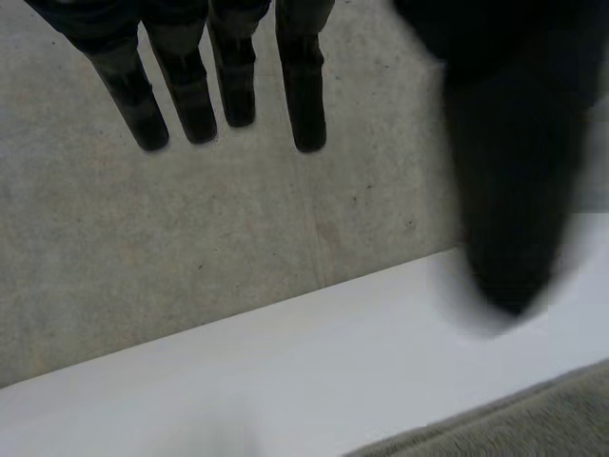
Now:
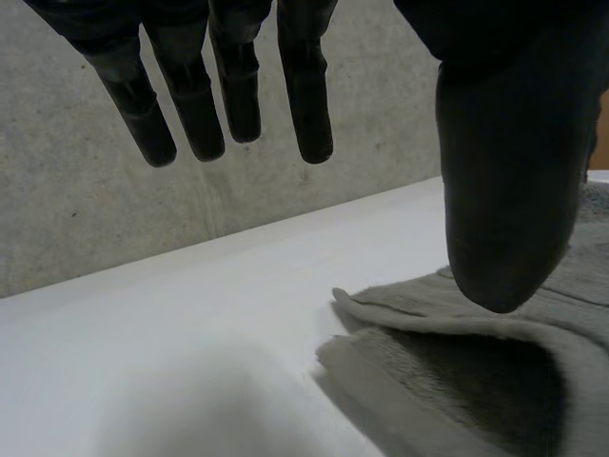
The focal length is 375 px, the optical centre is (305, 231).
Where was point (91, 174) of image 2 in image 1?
[216, 229]
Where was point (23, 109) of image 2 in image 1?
[164, 173]
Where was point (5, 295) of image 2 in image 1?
[142, 341]
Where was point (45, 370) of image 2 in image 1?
[217, 439]
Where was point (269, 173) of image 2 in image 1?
[376, 222]
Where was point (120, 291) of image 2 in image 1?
[252, 347]
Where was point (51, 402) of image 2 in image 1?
out of view
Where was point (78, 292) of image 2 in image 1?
[210, 344]
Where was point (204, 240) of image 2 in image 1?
[313, 289]
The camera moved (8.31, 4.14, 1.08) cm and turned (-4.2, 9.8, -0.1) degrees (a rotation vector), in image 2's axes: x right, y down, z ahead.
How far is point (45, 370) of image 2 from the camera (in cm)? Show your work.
Same point in image 1: (217, 439)
Lens distortion: small
Corrected for the turn = (217, 439) rotated by (4.2, -9.8, 0.1) degrees = (150, 415)
Parallax in x = 150 - 45 = 105 px
Pixels from centre = 150 - 305 = -155 px
Depth = (focal length * move right - pixels from centre * move ahead) / parallax = (375 * 8.31 - (-155) * 1.08) / 105 = (3116.25 - (-167.4)) / 105 = 3283.65 / 105 = 31.3 cm
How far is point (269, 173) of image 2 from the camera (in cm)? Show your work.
Same point in image 1: (376, 222)
Lens distortion: small
Corrected for the turn = (376, 222) rotated by (4.2, -9.8, 0.1) degrees = (311, 195)
Parallax in x = 311 - 269 = 42 px
Pixels from centre = 311 - 305 = 6 px
Depth = (focal length * move right - pixels from centre * move ahead) / parallax = (375 * 8.31 - 6 * 1.08) / 42 = (3116.25 - 6.48) / 42 = 3109.77 / 42 = 74.0 cm
